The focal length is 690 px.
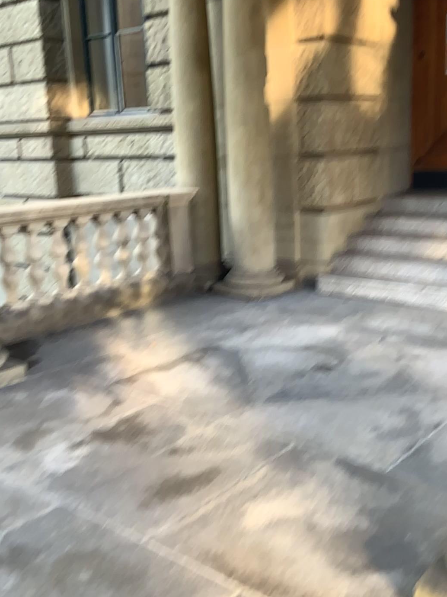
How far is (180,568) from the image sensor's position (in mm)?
2409

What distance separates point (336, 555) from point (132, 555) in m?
0.73

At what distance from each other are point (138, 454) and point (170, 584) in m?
1.00

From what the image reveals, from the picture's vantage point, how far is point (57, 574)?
2410mm

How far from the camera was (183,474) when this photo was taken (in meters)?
3.06

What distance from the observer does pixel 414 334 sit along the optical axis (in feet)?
15.6

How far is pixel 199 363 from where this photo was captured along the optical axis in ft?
14.7

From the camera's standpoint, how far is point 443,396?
377 cm

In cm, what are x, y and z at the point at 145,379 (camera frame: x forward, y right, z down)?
(426, -48, 50)

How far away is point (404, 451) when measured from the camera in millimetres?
3154

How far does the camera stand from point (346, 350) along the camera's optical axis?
454 cm

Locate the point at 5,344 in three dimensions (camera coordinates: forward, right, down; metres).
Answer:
(4.99, -1.55, 0.33)

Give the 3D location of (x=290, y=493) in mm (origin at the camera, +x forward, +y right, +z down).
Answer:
(2845, 279, 805)

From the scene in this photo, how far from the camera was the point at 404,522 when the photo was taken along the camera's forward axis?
102 inches
